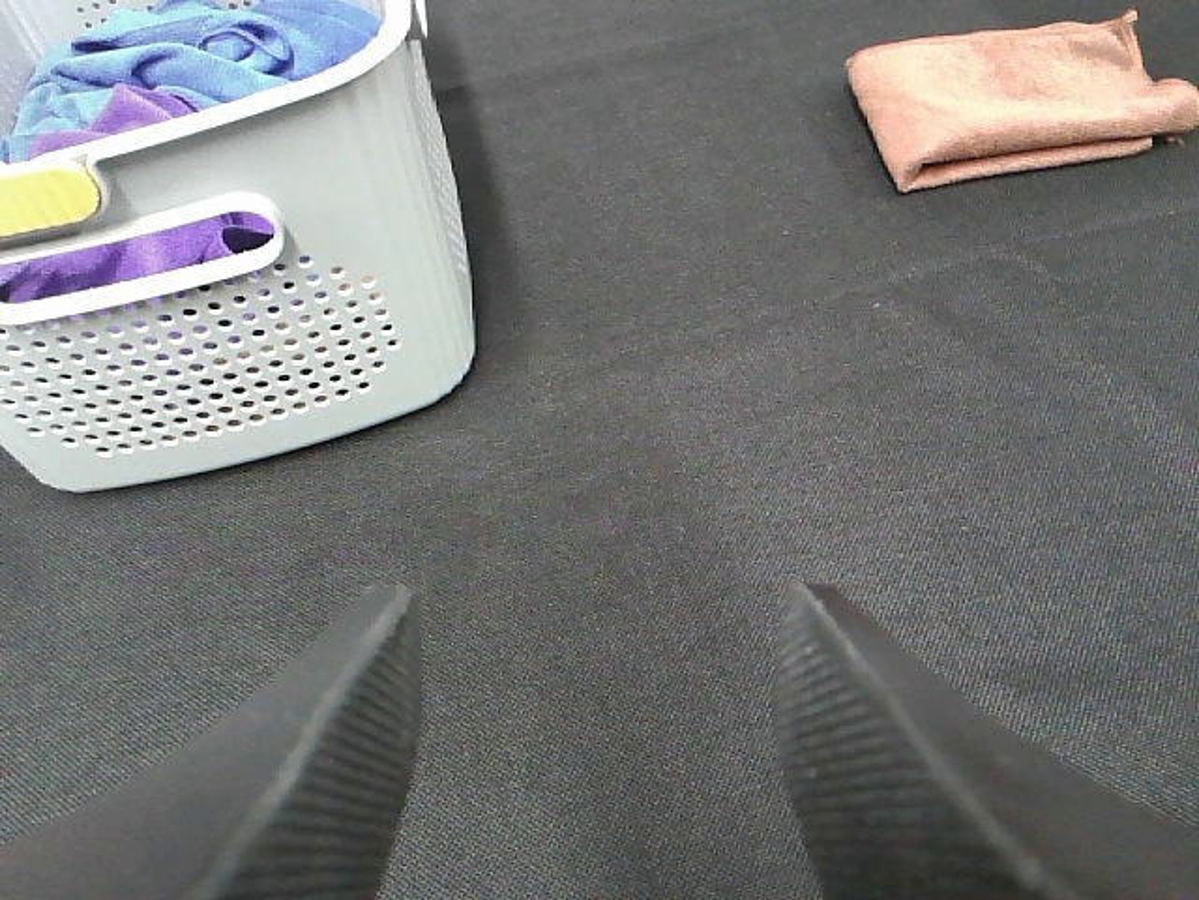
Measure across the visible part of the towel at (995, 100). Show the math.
Actual span ≈ 17.7 cm
Edges: (868, 122), (1147, 76)
Apparent span = sqrt((1147 - 868)^2 + (122 - 76)^2) = 283 px
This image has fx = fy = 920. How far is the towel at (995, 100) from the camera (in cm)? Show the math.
Depth = focal length * actual span / apparent span = 920 * 17.7 / 283 = 57.5 cm
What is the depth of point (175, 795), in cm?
7.2
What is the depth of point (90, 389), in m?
0.392
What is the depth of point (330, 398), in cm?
43.9
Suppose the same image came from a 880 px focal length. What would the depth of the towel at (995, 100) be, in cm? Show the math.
Depth = focal length * actual span / apparent span = 880 * 17.7 / 283 = 55.0 cm
